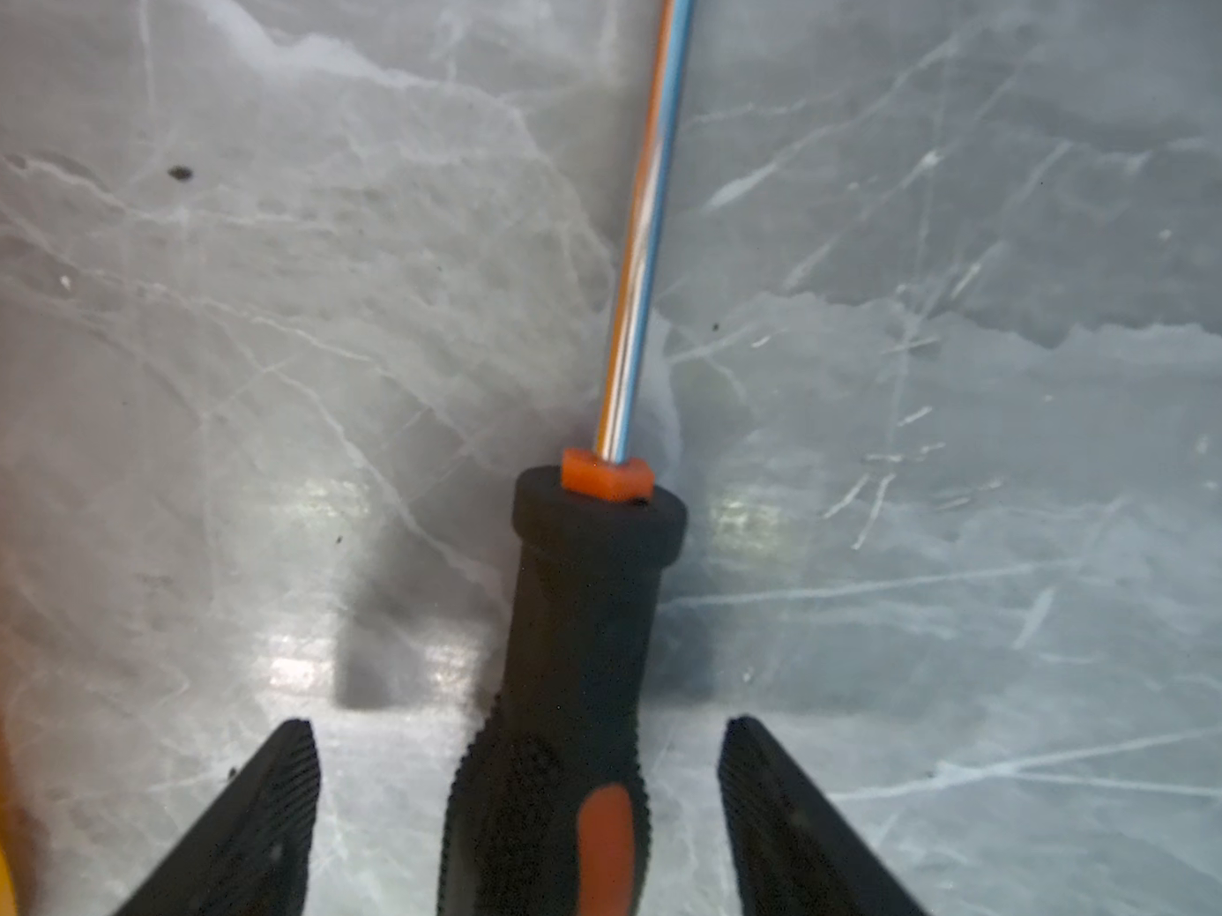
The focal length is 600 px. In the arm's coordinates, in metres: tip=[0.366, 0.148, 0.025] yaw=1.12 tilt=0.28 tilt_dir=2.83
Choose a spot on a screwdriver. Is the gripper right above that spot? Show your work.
Screwdriver: at (547, 825)
Going straight down, the gripper lands at: (527, 750)
Offset right in the image ≈ 0.003 m
Offset up in the image ≈ 0.000 m
Image right, in the arm's axes = (cos(yaw), sin(yaw)) = (cos(1.12), sin(1.12)) = (0.436, 0.900)
Image up, in the arm's axes = (-sin(yaw), cos(yaw)) = (-0.900, 0.436)
Move = offset right · image right + offset up · image up = 0.003 · (0.436, 0.900) + 0.000 · (-0.900, 0.436) = (0.001, 0.003) m
Target = tip + move = (0.366, 0.148) + (0.001, 0.003) = (0.367, 0.151) m
Distance to move = √(0.001² + 0.003²) = 0.003 m
Lined up (within 0.02 m)? 0.003 < 0.02, so yes
